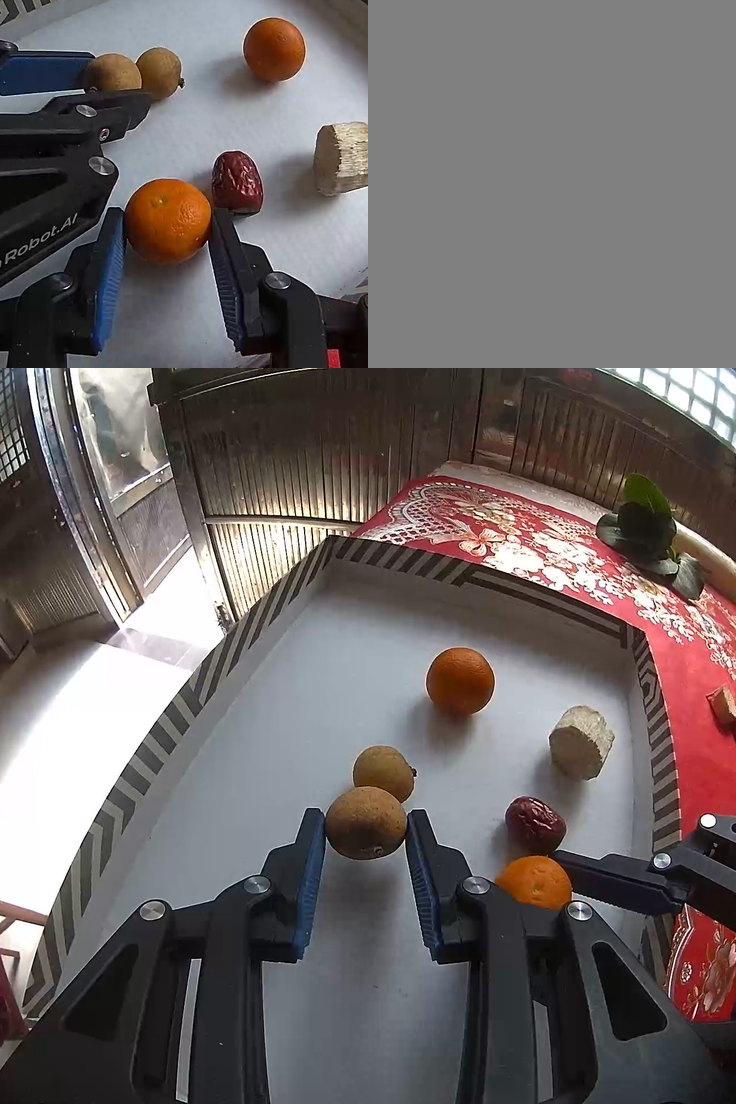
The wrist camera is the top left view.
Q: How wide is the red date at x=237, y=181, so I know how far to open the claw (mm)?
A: Approximately 21 mm.
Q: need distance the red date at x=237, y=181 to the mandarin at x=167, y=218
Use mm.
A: Best guess: 34 mm.
